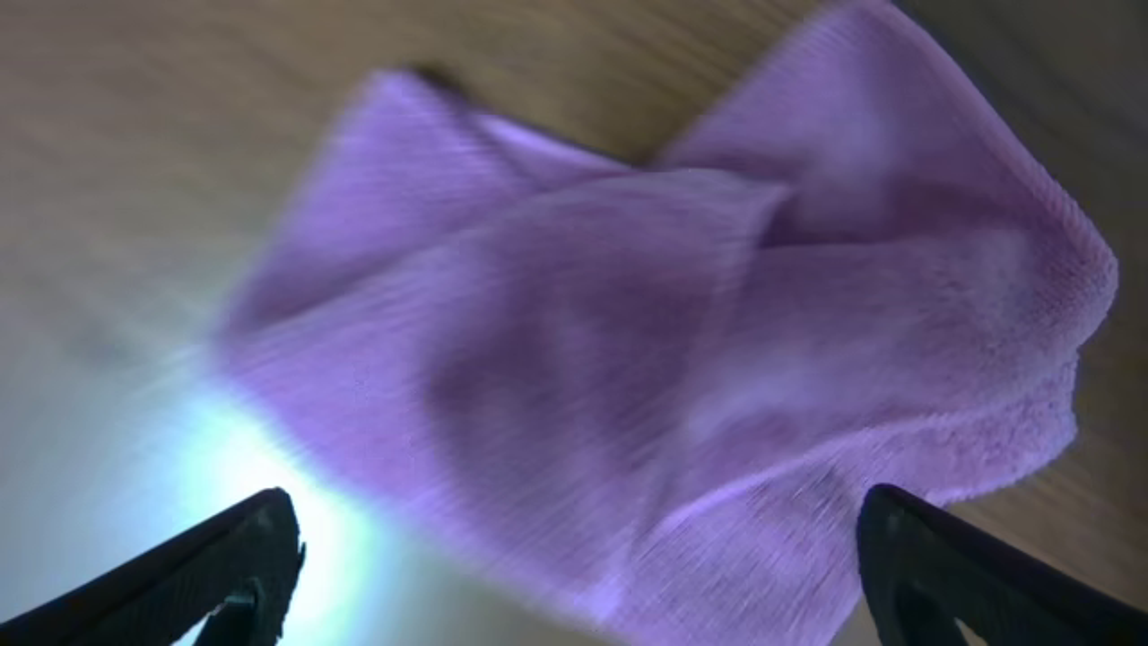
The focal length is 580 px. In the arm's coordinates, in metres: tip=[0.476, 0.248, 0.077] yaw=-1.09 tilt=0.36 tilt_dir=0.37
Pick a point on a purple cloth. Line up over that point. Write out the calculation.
Purple cloth: pixel (612, 357)
Spot straight below the gripper: (559, 424)
Error right in the picture ~ 0.015 m
Error up in the picture ~ 0.019 m
Picture right, in the arm's axes = (cos(yaw), sin(yaw)) = (cos(-1.09), sin(-1.09)) = (0.462, -0.887)
Picture up, in the arm's axes = (-sin(yaw), cos(yaw)) = (0.887, 0.462)
Move = error right * picture right + error up * picture up = 0.015 * (0.462, -0.887) + 0.019 * (0.887, 0.462) = (0.024, -0.005) m
New position = tip + move = (0.476, 0.248) + (0.024, -0.005) = (0.500, 0.243) m
Length of the move = sqrt(0.024**2 + (-0.005)**2) = 0.025 m
Already lined up (within 0.02 m)? 0.025 >= 0.02, so no
